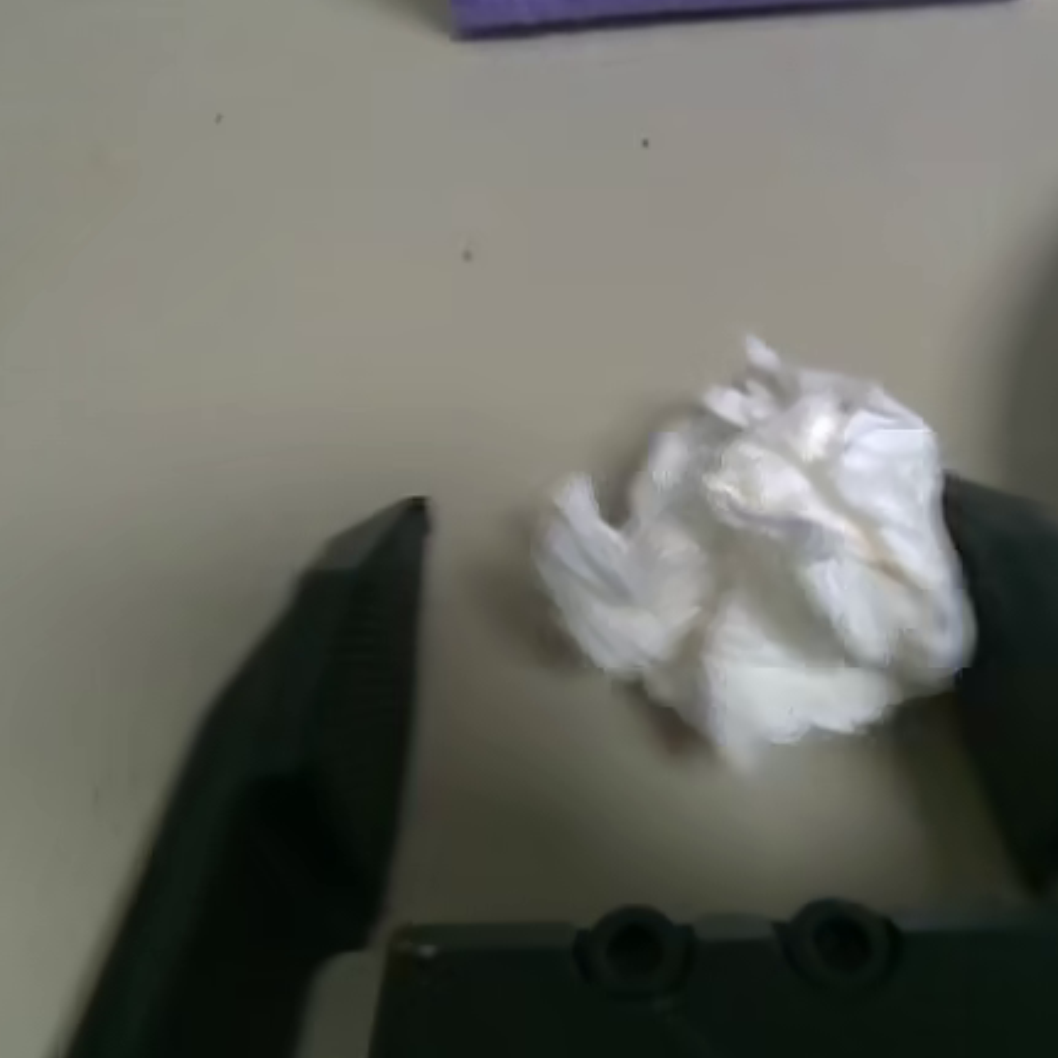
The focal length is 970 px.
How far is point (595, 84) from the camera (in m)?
0.189
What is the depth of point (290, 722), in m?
0.086
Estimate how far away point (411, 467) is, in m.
0.141
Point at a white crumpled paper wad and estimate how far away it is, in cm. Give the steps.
Location: (769, 541)
Edges: (668, 426), (886, 716)
Size in the image = √((886 − 668)² + (716 − 426)²) = 363 px
Physical size ≈ 4.0 cm
Distance = focal length × physical size ÷ size in the image = 970 × 4.0 ÷ 363 = 10.7 cm
